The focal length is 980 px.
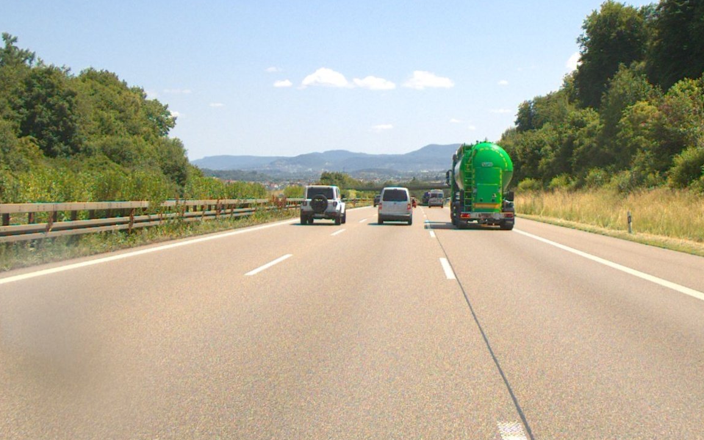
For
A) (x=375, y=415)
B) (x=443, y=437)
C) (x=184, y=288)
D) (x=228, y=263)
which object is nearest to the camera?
(x=443, y=437)

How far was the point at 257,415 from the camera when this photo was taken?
672 cm

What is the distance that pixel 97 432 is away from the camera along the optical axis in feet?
20.5

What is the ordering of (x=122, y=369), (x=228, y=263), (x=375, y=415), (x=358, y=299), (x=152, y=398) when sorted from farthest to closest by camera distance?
(x=228, y=263), (x=358, y=299), (x=122, y=369), (x=152, y=398), (x=375, y=415)

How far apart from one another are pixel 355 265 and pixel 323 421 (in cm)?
1352

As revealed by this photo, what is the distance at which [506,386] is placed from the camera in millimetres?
7668

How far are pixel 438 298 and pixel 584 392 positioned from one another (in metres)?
6.56

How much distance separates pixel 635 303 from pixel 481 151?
30.5 m

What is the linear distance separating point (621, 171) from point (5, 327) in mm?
62800

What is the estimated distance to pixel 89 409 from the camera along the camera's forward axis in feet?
22.4

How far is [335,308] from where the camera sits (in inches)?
503

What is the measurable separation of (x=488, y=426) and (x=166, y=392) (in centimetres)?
244

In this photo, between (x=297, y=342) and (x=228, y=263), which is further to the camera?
(x=228, y=263)

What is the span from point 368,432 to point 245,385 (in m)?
1.78

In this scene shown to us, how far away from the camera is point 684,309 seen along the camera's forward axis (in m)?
12.8

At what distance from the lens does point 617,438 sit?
6.07 m

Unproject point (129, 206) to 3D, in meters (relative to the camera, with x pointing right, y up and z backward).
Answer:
(-6.44, 0.38, -29.11)

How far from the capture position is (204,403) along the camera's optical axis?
7.06 metres

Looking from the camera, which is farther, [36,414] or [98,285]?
[98,285]

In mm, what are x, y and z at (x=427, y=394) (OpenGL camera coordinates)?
(570, -1247, -7416)

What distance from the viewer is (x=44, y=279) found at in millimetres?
16734

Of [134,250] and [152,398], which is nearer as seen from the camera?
[152,398]

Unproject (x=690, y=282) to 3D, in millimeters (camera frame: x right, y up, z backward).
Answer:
(5842, -1040, -16721)
